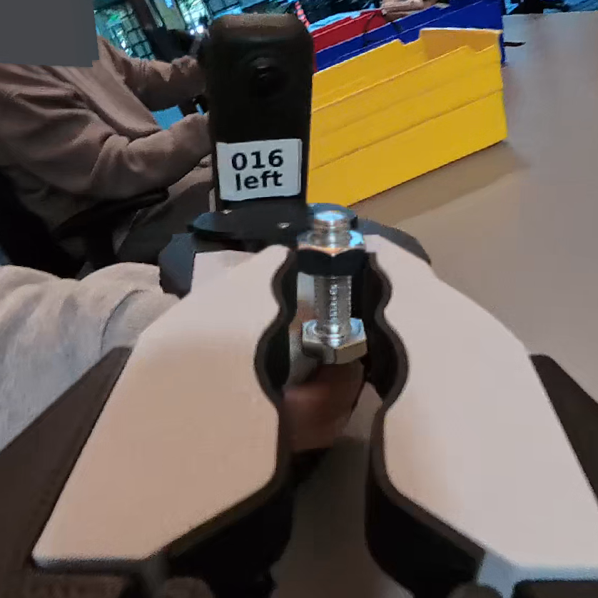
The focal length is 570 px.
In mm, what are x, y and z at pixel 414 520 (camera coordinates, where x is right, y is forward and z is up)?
(14, 69, -27)

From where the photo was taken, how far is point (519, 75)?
76.9cm

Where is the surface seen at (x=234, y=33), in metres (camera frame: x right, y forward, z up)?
(-0.025, 0.230, 0.106)

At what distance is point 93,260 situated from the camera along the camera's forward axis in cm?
115.7

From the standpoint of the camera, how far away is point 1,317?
364mm

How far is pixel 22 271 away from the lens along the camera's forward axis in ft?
1.36

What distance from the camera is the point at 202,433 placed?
8.1 centimetres

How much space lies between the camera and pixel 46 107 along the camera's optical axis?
984 millimetres

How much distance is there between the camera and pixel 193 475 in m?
0.07

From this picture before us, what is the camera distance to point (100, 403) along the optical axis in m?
0.09

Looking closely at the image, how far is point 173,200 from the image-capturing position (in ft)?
3.83

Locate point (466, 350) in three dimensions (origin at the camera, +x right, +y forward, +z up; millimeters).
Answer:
(28, 96, -8)
